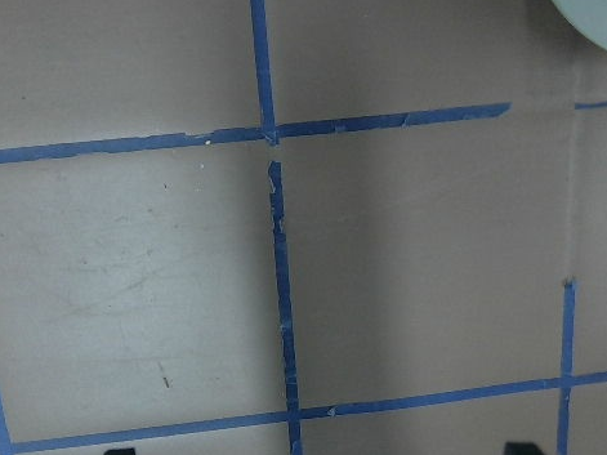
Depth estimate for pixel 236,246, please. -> around 464 millimeters
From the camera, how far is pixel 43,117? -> around 422 millimeters
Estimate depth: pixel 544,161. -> around 483 millimeters
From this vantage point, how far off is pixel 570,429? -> around 544 millimeters
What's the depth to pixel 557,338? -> around 521 millimeters
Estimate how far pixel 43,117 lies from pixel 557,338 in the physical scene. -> around 450 millimeters
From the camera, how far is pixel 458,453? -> around 534 millimeters
